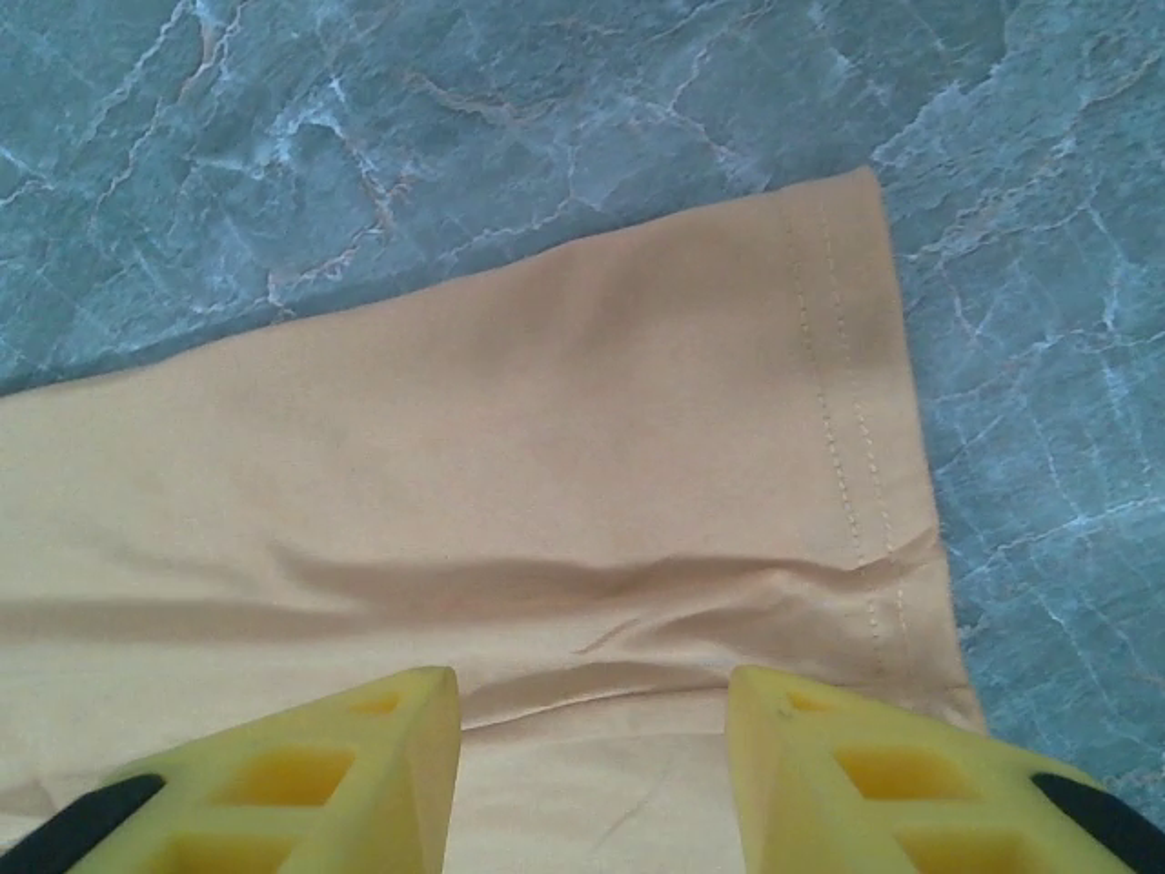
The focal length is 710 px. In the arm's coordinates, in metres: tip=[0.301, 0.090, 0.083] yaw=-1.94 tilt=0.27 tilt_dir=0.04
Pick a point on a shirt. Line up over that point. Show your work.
Shirt: at (547, 437)
Going straight down, the gripper lands at: (625, 526)
Gap right in the image: about -0.016 m
Gap up in the image: about 0.020 m
Image right, in the arm's axes = (cos(yaw), sin(yaw)) = (cos(-1.94), sin(-1.94)) = (-0.361, -0.933)
Image up, in the arm's axes = (-sin(yaw), cos(yaw)) = (0.933, -0.361)
Move = gap right * image right + gap up * image up = -0.016 * (-0.361, -0.933) + 0.020 * (0.933, -0.361) = (0.024, 0.008) m
New position = tip + move = (0.301, 0.090) + (0.024, 0.008) = (0.325, 0.098) m
Length of the move = sqrt(0.024^2 + 0.008^2) = 0.025 m
Lined up already (within 0.02 m)? 0.025 >= 0.02, so no
